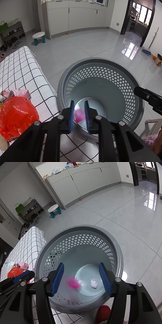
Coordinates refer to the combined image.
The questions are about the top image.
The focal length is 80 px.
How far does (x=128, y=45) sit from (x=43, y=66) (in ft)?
6.162

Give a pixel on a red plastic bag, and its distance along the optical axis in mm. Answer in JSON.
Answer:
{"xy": [17, 114], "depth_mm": 83}

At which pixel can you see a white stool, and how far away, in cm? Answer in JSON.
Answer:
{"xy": [38, 35], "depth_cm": 104.0}

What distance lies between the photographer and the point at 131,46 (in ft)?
4.819

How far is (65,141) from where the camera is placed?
126 mm

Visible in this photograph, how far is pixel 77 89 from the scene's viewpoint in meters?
0.318

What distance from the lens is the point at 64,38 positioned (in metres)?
1.323

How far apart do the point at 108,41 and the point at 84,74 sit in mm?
1452

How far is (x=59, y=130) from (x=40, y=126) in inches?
0.81

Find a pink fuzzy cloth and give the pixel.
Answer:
[146, 142]

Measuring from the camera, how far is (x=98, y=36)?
1.473 metres

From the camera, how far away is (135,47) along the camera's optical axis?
147.0 cm

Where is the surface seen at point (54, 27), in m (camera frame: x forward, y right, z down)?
(1.128, -0.495, -1.013)

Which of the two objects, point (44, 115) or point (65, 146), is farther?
point (44, 115)

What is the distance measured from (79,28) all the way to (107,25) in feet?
3.891

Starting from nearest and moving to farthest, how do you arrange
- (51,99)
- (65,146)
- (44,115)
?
1. (65,146)
2. (44,115)
3. (51,99)

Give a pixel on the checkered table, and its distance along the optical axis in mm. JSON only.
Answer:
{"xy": [23, 69], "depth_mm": 239}

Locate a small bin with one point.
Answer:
[159,61]

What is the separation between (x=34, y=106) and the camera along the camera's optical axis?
0.549 ft

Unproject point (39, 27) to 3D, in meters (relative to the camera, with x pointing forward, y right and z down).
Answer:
(1.925, -1.459, -1.929)

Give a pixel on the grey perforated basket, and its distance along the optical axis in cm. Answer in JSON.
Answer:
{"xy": [59, 87], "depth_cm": 17.6}

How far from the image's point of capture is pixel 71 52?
40.76 inches

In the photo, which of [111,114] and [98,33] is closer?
[111,114]
